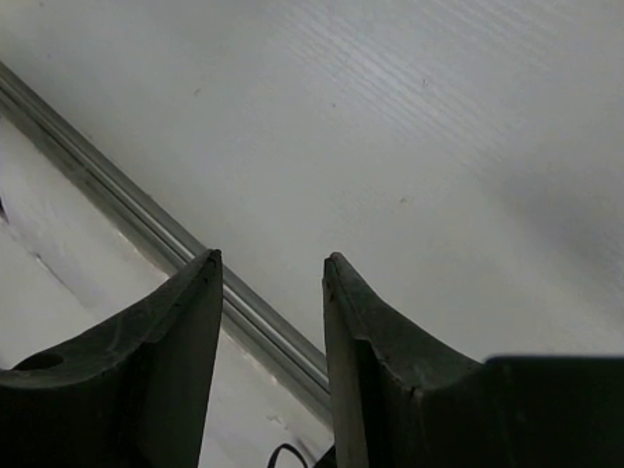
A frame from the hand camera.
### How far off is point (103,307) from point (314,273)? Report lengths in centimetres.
27.2 cm

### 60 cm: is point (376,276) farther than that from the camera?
No

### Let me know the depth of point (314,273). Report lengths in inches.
13.4 in

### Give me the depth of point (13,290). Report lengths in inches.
25.6 in

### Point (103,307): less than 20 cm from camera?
No

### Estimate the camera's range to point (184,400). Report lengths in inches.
4.2 in

